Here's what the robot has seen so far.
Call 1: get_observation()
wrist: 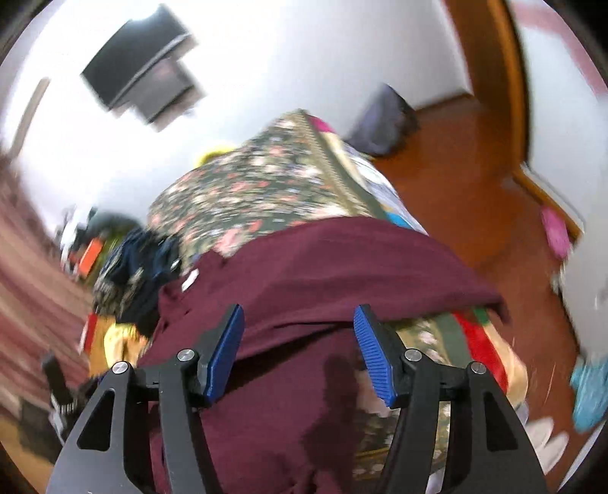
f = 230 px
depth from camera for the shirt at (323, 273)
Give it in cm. 23.3
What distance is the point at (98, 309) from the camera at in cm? 41.8
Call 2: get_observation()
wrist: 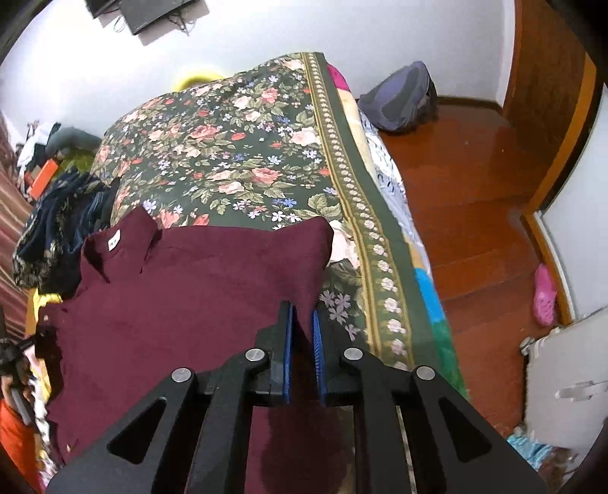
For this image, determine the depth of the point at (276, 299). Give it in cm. 15.1
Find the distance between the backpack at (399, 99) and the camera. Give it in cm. 89.6
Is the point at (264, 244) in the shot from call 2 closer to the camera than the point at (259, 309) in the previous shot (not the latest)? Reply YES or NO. YES
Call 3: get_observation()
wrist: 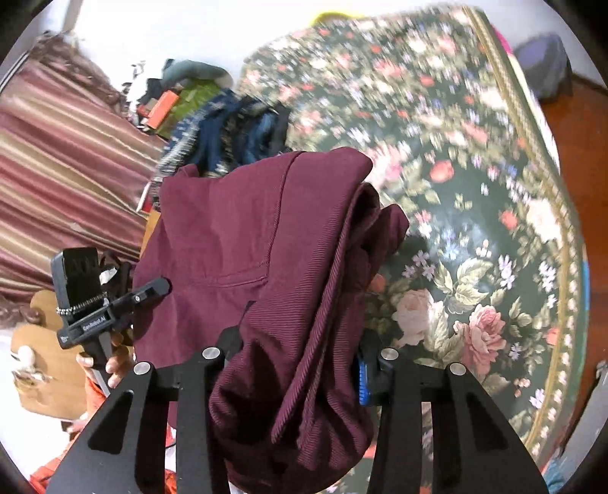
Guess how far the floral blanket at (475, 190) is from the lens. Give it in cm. 16.8
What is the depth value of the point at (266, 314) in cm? 9.0
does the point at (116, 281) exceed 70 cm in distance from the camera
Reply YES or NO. YES
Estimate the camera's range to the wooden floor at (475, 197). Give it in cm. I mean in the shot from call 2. 79.4
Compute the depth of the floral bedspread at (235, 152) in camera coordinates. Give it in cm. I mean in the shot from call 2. 38.9
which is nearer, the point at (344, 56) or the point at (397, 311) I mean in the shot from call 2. point at (397, 311)
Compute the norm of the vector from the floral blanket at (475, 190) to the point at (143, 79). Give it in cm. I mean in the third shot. 184.7
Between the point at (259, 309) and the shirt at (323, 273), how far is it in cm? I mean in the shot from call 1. 7.3
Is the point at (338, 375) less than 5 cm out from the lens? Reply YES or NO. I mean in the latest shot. NO
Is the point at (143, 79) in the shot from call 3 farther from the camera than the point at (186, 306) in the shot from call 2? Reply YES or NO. YES
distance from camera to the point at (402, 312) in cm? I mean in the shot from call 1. 18.7
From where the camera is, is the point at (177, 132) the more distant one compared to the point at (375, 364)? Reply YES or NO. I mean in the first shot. YES
